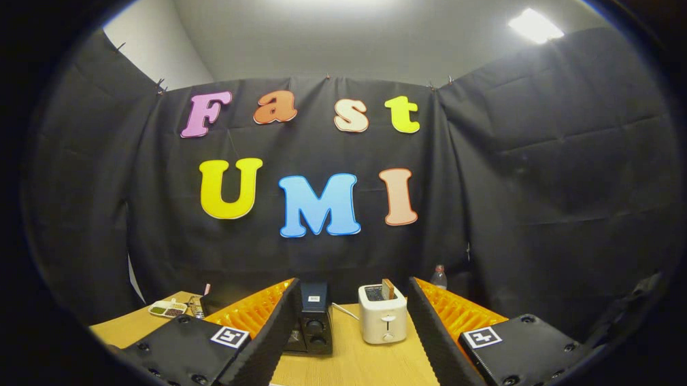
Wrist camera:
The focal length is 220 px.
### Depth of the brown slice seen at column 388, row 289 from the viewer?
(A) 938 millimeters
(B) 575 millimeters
B

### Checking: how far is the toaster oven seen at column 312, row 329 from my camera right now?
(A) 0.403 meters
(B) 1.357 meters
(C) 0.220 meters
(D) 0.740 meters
A

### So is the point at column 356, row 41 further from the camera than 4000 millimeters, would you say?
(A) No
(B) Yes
A

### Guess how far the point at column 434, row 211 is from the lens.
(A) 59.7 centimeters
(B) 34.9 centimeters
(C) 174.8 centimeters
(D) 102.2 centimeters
D

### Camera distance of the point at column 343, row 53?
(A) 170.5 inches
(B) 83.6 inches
B

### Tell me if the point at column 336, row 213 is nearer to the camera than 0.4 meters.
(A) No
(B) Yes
A

